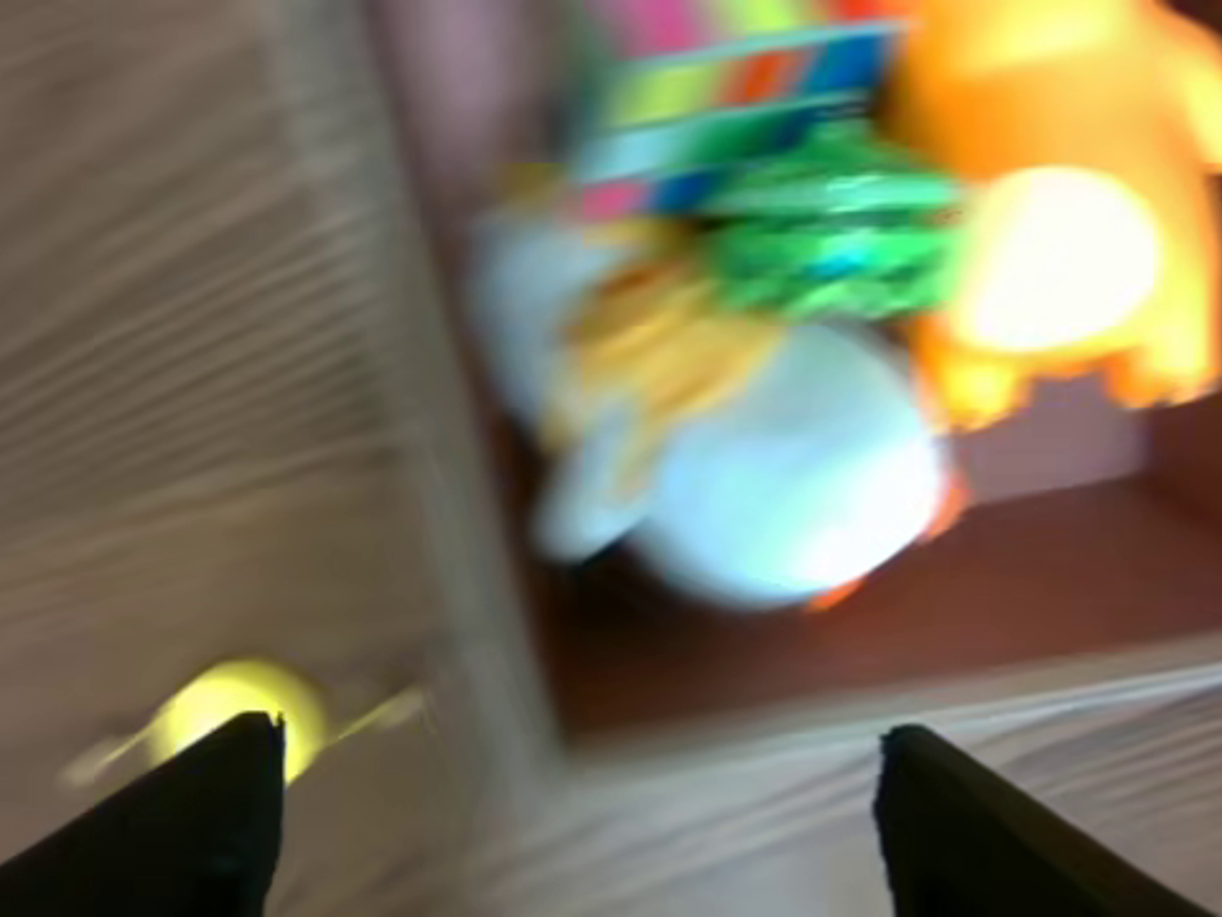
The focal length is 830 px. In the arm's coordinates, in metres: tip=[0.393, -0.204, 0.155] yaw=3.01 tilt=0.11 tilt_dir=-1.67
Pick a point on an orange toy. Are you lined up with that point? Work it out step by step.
Orange toy: pixel (1073, 100)
Spot straight below the gripper: (584, 458)
Offset right in the image ~ 0.097 m
Offset up in the image ~ 0.077 m
Image right, in the arm's axes = (cos(yaw), sin(yaw)) = (cos(3.01), sin(3.01)) = (-0.991, 0.131)
Image up, in the arm's axes = (-sin(yaw), cos(yaw)) = (-0.131, -0.991)
Move = offset right * image right + offset up * image up = 0.097 * (-0.991, 0.131) + 0.077 * (-0.131, -0.991) = (-0.106, -0.064) m
Target = tip + move = (0.393, -0.204) + (-0.106, -0.064) = (0.287, -0.268) m
Length of the move = sqrt((-0.106)**2 + (-0.064)**2) = 0.124 m
Lined up (within 0.02 m)? 0.124 >= 0.02, so no
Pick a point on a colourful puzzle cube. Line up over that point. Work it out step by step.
Colourful puzzle cube: pixel (703, 80)
Spot straight below the gripper: (584, 458)
Offset right in the image ~ 0.021 m
Offset up in the image ~ 0.078 m
Image right, in the arm's axes = (cos(yaw), sin(yaw)) = (cos(3.01), sin(3.01)) = (-0.991, 0.131)
Image up, in the arm's axes = (-sin(yaw), cos(yaw)) = (-0.131, -0.991)
Move = offset right * image right + offset up * image up = 0.021 * (-0.991, 0.131) + 0.078 * (-0.131, -0.991) = (-0.031, -0.075) m
Target = tip + move = (0.393, -0.204) + (-0.031, -0.075) = (0.362, -0.279) m
Length of the move = sqrt((-0.031)**2 + (-0.075)**2) = 0.081 m
Lined up before moving (within 0.02 m)? 0.081 >= 0.02, so no
